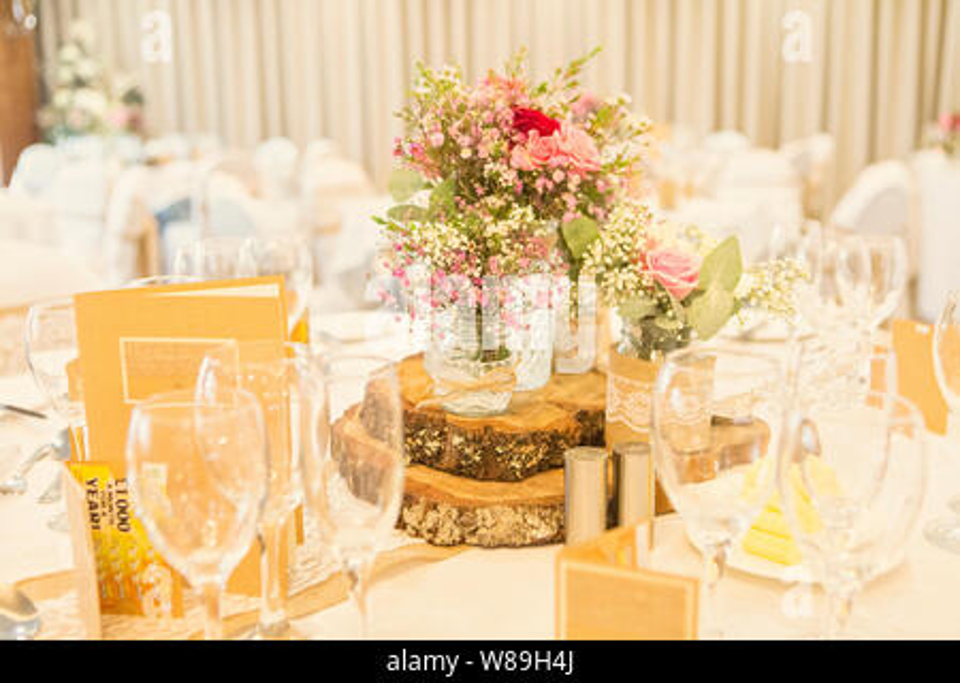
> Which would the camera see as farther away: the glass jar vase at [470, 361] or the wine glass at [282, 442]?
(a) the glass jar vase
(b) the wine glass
a
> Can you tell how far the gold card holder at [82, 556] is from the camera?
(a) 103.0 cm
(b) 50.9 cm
a
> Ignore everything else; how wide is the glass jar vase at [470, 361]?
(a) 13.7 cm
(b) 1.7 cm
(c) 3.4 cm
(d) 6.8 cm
d
